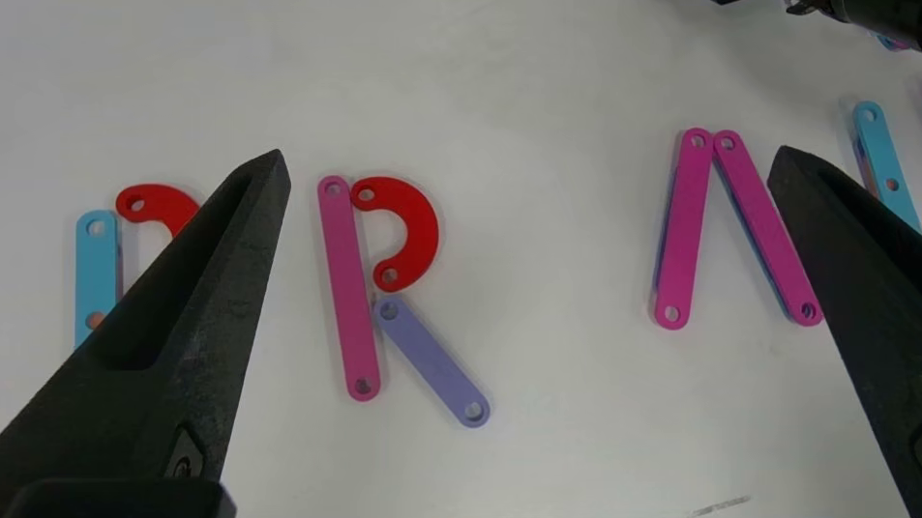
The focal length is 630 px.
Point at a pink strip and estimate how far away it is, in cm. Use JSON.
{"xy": [344, 263], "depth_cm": 35.5}
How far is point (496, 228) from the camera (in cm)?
37.9
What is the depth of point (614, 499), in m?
0.333
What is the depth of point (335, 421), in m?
0.332
